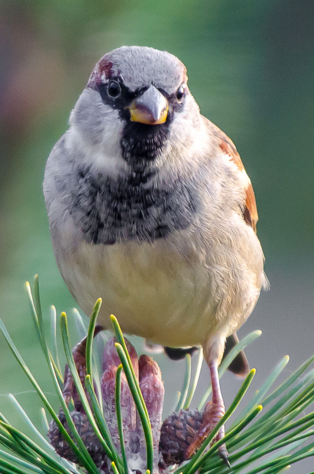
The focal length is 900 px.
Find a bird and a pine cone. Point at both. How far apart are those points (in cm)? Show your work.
Bird: pixel (154, 213), depth ~ 27.0 cm
Pine cone: pixel (83, 434), depth ~ 22.3 cm
Gap in the image plane ~ 5.9 cm
Depth gap = 27.0 - 22.3 = 4.7 cm
Distance = sqrt(gap in the image plane**2 + depth gap**2) = sqrt(5.9**2 + 4.7**2) = 7.5 cm
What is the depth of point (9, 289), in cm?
26.7
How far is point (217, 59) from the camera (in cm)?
29.3
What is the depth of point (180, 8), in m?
0.282
